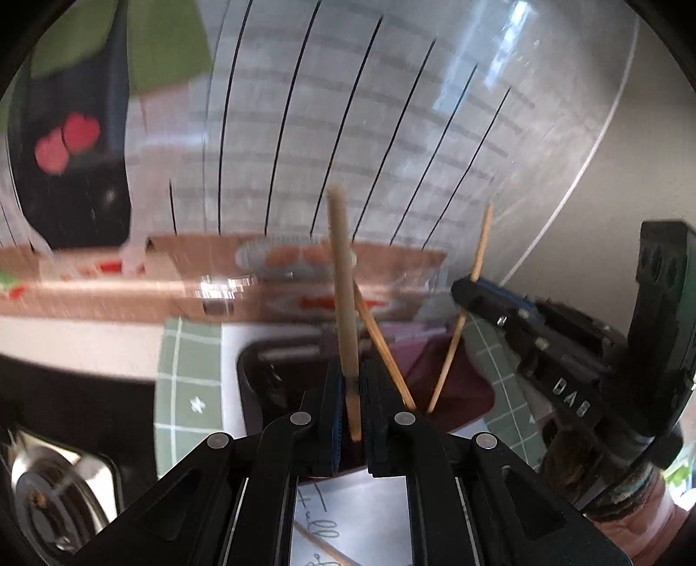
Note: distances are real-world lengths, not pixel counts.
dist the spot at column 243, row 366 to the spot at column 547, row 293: 0.367 m
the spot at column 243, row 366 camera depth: 0.149 m
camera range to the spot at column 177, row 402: 0.193 m
